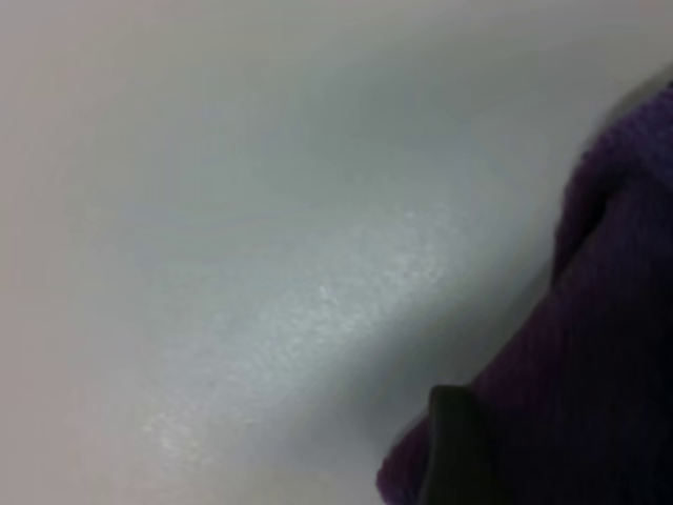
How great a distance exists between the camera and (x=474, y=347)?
0.141m

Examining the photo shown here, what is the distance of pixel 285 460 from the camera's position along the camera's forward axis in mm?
146

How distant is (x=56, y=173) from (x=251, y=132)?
45 mm

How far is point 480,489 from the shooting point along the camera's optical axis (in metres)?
0.089

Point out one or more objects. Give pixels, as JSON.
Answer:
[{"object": "rag", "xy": [599, 348]}]

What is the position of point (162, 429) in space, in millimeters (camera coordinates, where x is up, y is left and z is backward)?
(-39, 38, -147)

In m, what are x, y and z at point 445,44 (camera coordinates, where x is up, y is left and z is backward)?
(0.045, -0.024, -0.136)

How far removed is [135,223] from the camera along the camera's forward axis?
14.4 cm

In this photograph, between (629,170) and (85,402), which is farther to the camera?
(85,402)

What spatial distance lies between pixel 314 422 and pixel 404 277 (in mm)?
39

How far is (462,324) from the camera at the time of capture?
140 mm

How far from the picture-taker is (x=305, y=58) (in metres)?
0.139

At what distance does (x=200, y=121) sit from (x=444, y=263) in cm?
6.2

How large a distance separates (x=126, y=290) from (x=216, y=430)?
0.124ft

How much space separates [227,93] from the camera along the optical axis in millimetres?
140

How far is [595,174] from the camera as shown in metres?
0.132
